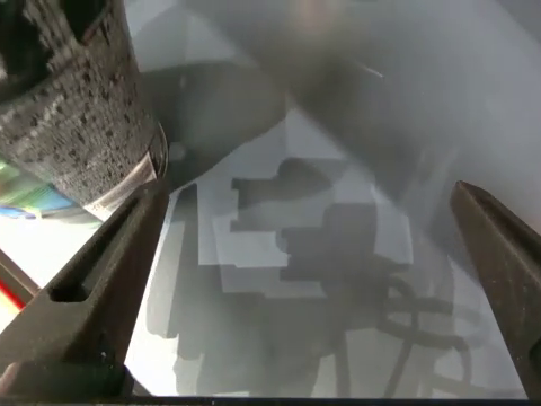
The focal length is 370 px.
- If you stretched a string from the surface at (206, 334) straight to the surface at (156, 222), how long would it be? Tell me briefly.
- Somewhere around 7.1 cm.
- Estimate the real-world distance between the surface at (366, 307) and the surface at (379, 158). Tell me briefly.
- Roughly 8.1 cm in a straight line.
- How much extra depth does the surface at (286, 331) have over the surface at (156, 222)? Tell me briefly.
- 5.6 cm.
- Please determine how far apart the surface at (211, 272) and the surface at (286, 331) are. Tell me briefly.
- Roughly 4.4 cm.
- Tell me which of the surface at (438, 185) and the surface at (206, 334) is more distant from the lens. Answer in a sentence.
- The surface at (438, 185) lies farther out.
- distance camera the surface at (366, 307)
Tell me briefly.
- Approximately 18.0 cm.
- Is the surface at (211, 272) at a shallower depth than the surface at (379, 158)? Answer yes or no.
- Yes
